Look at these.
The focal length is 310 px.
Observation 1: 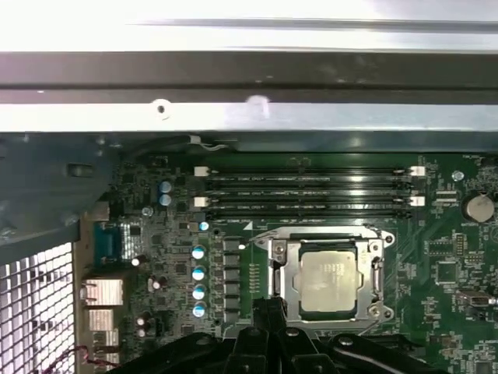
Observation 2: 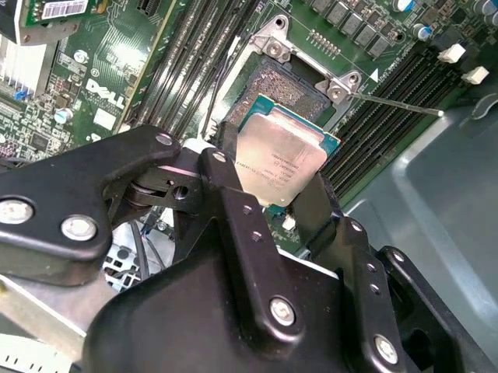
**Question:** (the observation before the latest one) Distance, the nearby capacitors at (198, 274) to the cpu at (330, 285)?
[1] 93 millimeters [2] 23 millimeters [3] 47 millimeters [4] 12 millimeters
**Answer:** 1

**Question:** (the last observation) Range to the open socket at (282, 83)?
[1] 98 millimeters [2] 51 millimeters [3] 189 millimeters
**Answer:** 3

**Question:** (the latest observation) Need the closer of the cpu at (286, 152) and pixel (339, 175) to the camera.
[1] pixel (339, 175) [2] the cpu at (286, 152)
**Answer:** 2

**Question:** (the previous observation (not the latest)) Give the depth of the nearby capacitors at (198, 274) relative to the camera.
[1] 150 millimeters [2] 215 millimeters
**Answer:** 2

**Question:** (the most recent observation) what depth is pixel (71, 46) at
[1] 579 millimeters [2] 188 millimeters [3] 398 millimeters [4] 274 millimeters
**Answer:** 2

